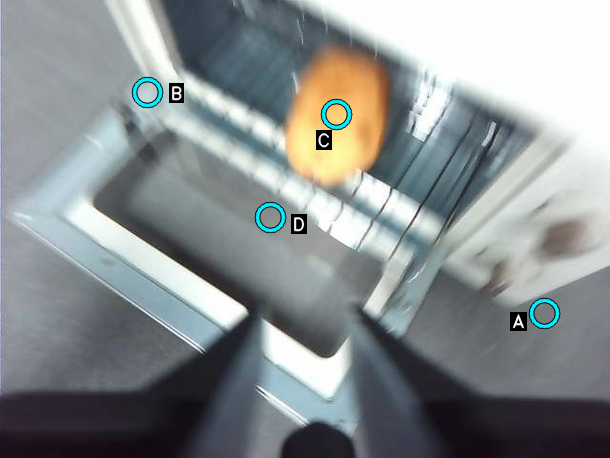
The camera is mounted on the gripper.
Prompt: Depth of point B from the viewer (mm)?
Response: Looks like 353 millimeters.

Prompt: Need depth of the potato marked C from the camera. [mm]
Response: It's about 266 millimeters away.

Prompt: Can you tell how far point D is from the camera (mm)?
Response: It's 369 millimeters away.

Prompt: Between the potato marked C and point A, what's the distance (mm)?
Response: Best guess: 239 millimeters.

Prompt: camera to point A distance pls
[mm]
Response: That's 352 millimeters.

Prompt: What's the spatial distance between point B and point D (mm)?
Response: Approximately 143 millimeters.

